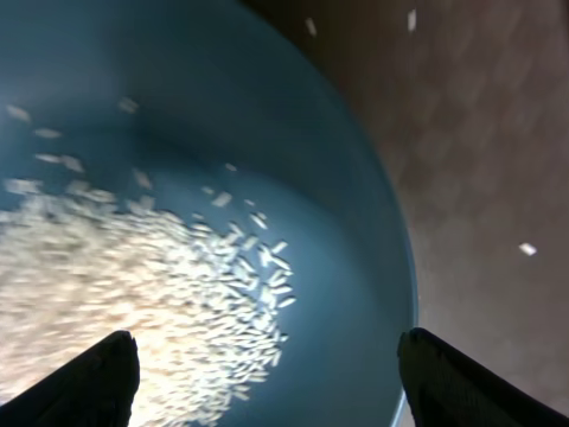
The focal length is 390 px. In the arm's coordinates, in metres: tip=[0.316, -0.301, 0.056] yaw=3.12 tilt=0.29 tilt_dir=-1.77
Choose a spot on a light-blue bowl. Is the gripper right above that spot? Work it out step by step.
Light-blue bowl: at (241, 107)
Spot straight below the gripper: (255, 272)
Offset right in the picture ≈ -0.005 m
Offset up in the picture ≈ 0.063 m
Picture right, in the arm's axes = (cos(yaw), sin(yaw)) = (cos(3.12), sin(3.12)) = (-1.000, 0.022)
Picture up, in the arm's axes = (-sin(yaw), cos(yaw)) = (-0.022, -1.000)
Move = offset right × picture right + offset up × picture up = -0.005 × (-1.000, 0.022) + 0.063 × (-0.022, -1.000) = (0.004, -0.063) m
New position = tip + move = (0.316, -0.301) + (0.004, -0.063) = (0.320, -0.364) m
Length of the move = √(0.004² + (-0.063)²) = 0.063 m
Lined up (within 0.02 m)? 0.063 ≥ 0.02, so no
